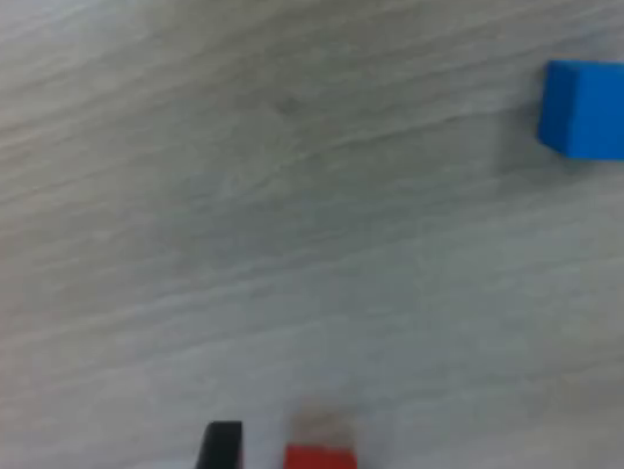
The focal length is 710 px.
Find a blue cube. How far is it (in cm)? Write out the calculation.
Pixel: (601, 109)
Opposite edges: (594, 158), (608, 64)
Span in the image = √((608 − 594)² + (158 − 64)²) = 95 px
Real span ≈ 2.7 cm
Depth = focal length × real span ÷ span in the image = 710 × 2.7 ÷ 95 = 20.2 cm
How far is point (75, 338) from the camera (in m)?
0.249
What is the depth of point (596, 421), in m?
0.256
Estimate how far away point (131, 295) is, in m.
0.245
